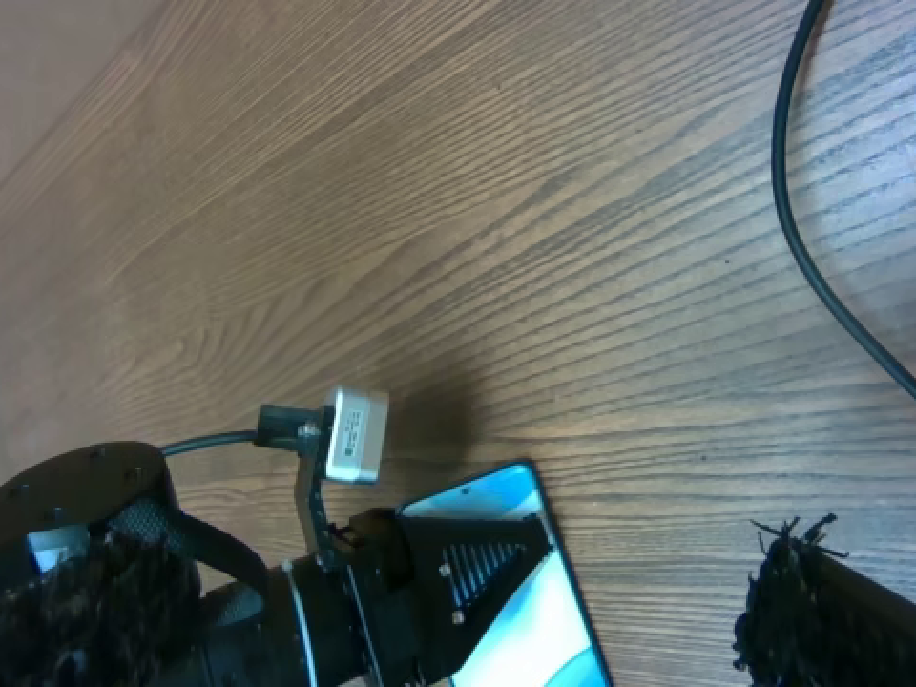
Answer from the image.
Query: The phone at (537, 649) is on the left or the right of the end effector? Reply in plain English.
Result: Relative to my fingers, the phone at (537, 649) is on my right.
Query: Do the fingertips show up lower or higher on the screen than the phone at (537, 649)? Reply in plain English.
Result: The fingertips are higher in the camera image.
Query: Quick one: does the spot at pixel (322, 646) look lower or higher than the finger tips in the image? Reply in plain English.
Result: In the image, the spot at pixel (322, 646) appears lower than the finger tips.
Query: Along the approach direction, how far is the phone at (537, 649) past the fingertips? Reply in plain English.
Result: Ignoring sideways offset, the phone at (537, 649) is ahead of the fingertips along the approach axis by 0.15 m.
